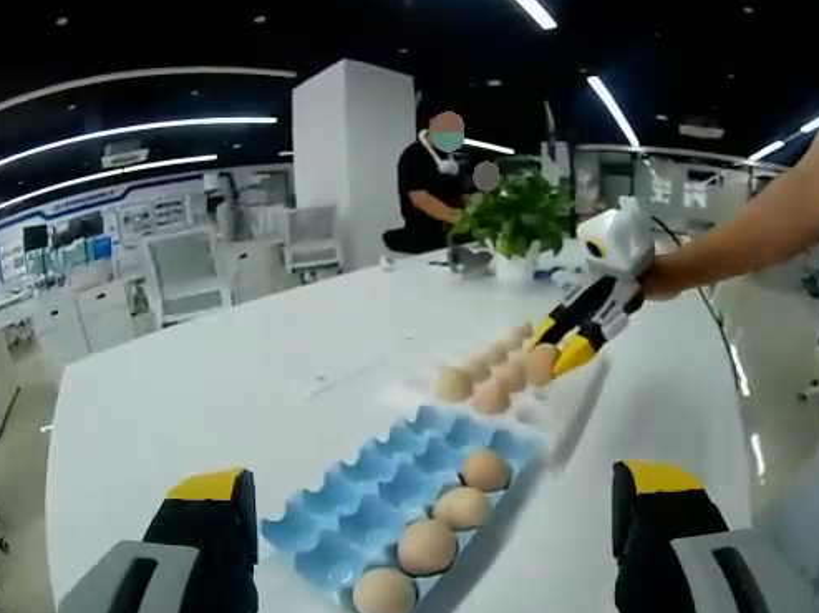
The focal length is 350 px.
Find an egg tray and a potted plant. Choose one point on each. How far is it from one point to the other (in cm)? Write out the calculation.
Egg tray: pixel (340, 530), depth ≈ 22.1 cm
Potted plant: pixel (521, 217), depth ≈ 89.4 cm
Difference in the image plane ≈ 50.9 cm
Depth difference = 89.4 - 22.1 = 67.3 cm
Straight-line distance = sqrt(difference in the image plane^2 + depth difference^2) = sqrt(50.9^2 + 67.3^2) = 84.4 cm
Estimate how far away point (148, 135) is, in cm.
385.1
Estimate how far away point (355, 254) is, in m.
3.396
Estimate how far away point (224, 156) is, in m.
5.107
